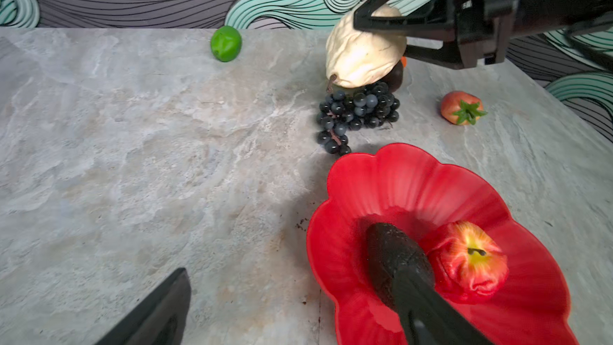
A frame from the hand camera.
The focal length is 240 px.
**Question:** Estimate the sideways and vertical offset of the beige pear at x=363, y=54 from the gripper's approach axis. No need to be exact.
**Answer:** 6 centimeters right and 6 centimeters up.

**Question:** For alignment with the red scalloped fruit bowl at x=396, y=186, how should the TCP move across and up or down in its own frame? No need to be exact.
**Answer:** 14 centimeters right and 10 centimeters down.

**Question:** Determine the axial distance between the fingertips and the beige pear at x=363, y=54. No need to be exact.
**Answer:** 15 centimeters.

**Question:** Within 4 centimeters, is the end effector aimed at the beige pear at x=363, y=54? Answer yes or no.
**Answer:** No.

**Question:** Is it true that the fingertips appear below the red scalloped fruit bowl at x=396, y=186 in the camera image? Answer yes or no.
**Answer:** Yes.

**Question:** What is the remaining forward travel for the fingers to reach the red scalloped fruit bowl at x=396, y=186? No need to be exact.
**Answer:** 19 centimeters.

